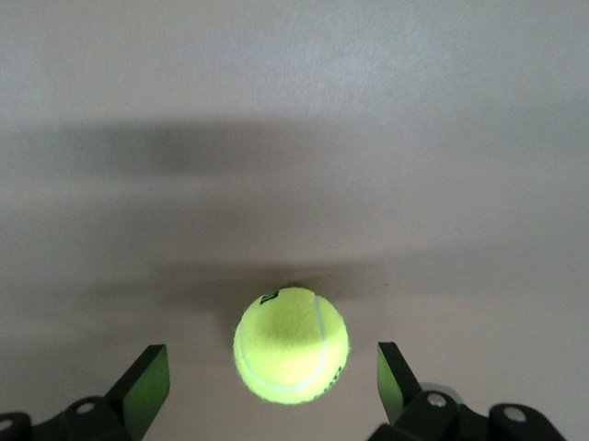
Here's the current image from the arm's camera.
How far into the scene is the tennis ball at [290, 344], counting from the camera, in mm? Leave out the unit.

185

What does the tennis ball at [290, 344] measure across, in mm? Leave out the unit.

61

